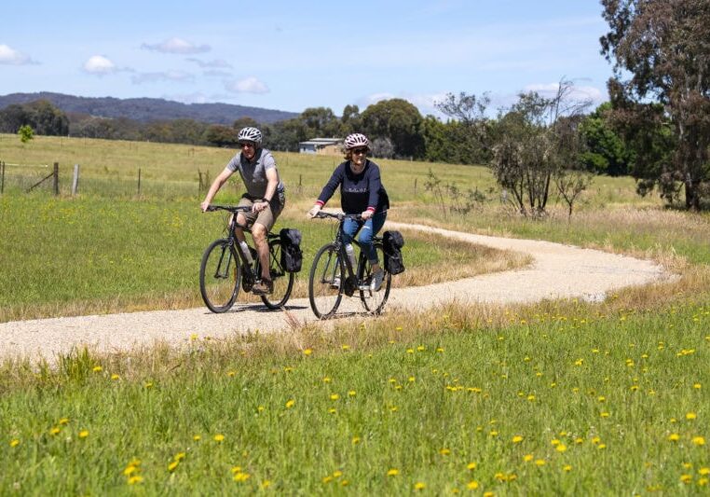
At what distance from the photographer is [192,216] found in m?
31.2

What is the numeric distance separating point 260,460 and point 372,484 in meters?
0.66

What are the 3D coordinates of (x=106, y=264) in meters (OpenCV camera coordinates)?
(-4.51, 0.29, 18.52)

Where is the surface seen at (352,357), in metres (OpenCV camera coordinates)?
(-0.02, 0.84, 7.89)

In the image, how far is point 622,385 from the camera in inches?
272

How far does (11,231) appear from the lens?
77.0ft

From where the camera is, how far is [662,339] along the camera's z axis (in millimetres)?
9023

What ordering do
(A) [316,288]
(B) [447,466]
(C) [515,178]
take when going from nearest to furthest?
(B) [447,466]
(A) [316,288]
(C) [515,178]

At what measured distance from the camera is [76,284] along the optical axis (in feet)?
51.6

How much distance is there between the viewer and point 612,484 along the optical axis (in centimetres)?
451

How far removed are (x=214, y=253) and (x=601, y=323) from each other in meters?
4.20

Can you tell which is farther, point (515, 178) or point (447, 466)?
point (515, 178)

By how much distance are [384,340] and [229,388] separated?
109 inches

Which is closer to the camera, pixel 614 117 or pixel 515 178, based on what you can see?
pixel 515 178

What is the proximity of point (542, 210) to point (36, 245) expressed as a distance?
1903 centimetres

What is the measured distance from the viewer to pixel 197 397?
20.2ft

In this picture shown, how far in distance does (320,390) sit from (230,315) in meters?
4.81

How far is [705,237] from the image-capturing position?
26922 millimetres

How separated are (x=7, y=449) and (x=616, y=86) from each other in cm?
4284

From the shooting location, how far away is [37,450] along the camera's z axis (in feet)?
16.1

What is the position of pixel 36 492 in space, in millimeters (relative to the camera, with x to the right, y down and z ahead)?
(-1305, 1001, 4184)

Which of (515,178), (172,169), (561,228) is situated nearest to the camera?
(561,228)
